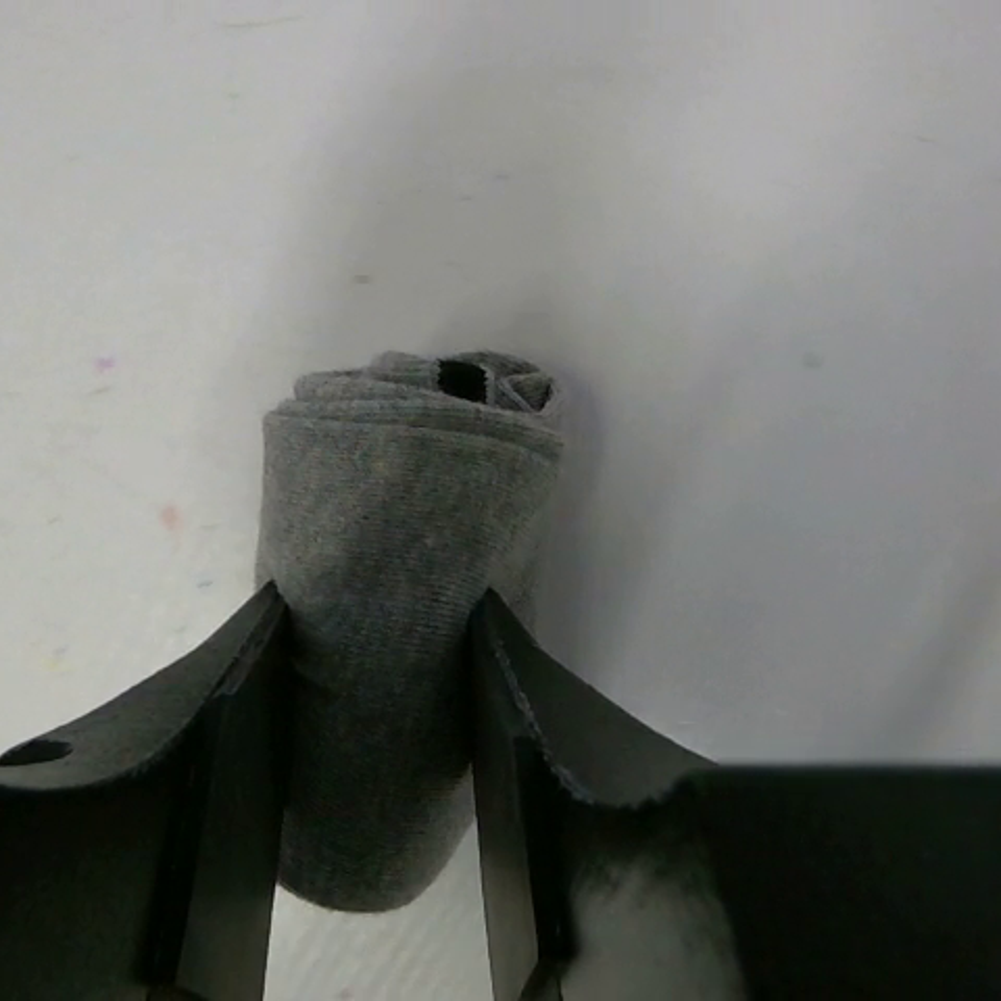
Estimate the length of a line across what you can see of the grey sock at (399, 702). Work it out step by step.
True size ≈ 9.1 cm
Opposite edges: (390, 907), (416, 357)
Apparent size = √((416 - 390)² + (907 - 357)²) = 551 px
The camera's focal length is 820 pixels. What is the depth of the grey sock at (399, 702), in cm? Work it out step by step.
Distance from the camera = focal length × true size / apparent size = 820 × 9.1 / 551 = 13.5 cm
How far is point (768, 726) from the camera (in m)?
0.175
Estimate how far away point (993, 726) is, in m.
0.169
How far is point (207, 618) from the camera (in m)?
0.195
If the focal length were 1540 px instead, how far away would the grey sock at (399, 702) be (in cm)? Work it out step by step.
Distance from the camera = focal length × true size / apparent size = 1540 × 9.1 / 551 = 25.4 cm
